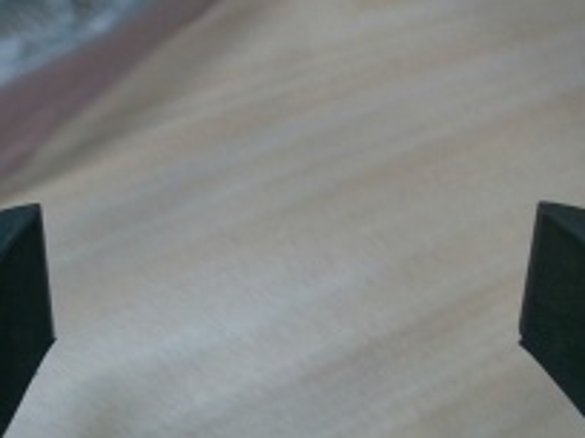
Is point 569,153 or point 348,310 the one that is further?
point 569,153

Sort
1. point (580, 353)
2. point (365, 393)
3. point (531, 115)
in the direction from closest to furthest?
point (580, 353) → point (365, 393) → point (531, 115)

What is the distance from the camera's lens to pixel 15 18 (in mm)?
151

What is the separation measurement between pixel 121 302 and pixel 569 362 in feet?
0.28

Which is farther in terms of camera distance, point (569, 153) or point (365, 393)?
point (569, 153)

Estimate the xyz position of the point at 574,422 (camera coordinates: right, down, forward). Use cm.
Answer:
(5.6, 4.1, 13.2)

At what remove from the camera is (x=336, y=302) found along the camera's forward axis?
0.14 meters

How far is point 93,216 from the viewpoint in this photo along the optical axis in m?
0.14

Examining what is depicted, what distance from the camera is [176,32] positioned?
17.4 centimetres

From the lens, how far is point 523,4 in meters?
0.20

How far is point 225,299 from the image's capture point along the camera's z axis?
0.449 feet

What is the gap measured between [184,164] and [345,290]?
5.0 centimetres

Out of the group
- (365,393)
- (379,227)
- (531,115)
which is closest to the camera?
(365,393)

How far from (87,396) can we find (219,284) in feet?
0.12

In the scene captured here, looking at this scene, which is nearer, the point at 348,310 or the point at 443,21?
the point at 348,310

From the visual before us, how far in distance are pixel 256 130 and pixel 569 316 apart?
0.310 ft

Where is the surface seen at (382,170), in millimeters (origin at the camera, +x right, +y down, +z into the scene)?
(22, -12, 160)

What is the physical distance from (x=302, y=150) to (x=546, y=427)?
0.08 metres

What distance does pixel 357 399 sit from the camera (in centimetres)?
12.9

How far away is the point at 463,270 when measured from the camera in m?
0.15

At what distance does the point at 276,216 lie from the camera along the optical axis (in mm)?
149

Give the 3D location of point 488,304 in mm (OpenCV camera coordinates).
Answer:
(43, 19, 143)

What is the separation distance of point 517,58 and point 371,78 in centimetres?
4.5
